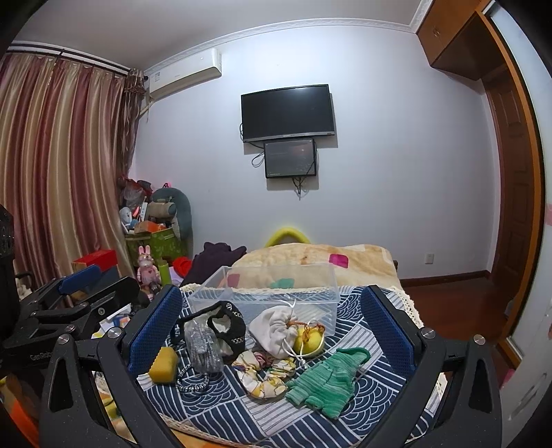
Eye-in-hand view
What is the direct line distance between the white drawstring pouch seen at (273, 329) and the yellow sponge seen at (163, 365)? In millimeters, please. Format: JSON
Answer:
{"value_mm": 165}
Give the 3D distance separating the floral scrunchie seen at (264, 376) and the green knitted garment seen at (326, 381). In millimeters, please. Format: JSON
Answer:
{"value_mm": 88}
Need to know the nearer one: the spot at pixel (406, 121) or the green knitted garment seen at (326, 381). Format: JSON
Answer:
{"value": "green knitted garment seen at (326, 381)"}
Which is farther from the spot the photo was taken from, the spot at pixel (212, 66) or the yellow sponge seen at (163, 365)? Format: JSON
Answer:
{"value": "spot at pixel (212, 66)"}
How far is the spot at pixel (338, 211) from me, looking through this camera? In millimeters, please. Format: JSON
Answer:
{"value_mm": 1600}
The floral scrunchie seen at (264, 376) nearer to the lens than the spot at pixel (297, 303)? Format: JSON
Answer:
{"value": true}
